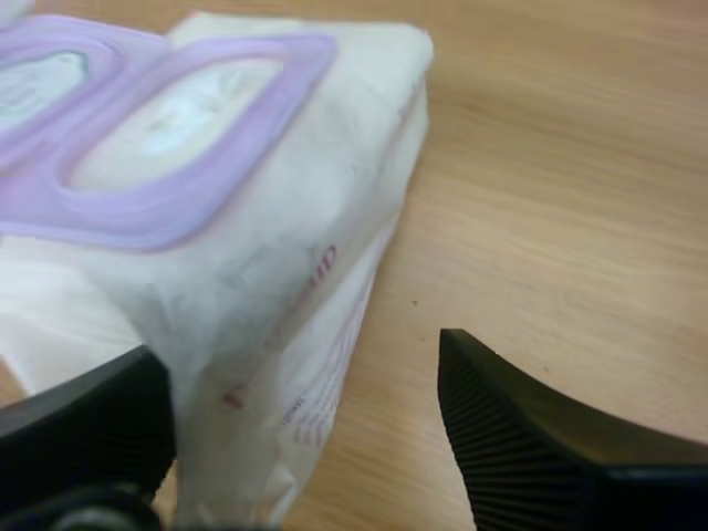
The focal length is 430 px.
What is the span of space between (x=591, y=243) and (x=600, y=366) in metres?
0.059

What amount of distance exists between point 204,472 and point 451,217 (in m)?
0.154

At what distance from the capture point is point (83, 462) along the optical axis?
0.221ft

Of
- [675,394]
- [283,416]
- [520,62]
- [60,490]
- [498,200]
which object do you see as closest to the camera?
[60,490]

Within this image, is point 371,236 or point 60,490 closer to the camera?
point 60,490

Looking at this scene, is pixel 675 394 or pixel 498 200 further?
pixel 498 200

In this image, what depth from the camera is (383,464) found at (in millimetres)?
160

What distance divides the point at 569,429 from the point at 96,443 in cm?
7.5

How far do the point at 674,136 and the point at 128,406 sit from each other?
0.283 metres

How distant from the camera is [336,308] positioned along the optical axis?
132 mm

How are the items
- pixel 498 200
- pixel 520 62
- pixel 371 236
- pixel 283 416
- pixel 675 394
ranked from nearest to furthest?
pixel 283 416 → pixel 371 236 → pixel 675 394 → pixel 498 200 → pixel 520 62

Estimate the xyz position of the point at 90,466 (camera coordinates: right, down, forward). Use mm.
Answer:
(-44, 33, 69)

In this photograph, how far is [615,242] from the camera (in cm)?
20.5

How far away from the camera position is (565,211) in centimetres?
21.2

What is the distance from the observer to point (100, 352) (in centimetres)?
10.6

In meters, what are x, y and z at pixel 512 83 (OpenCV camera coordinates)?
(0.088, -0.106, 0.250)

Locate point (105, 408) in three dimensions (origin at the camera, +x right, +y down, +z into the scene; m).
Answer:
(-0.045, 0.025, 0.074)

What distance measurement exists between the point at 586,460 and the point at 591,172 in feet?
0.685

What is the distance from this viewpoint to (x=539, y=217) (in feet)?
0.690

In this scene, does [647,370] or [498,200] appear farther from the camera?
[498,200]

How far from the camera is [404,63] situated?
16.0cm

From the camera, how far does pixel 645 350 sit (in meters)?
0.182

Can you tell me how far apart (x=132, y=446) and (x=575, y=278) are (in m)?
0.185
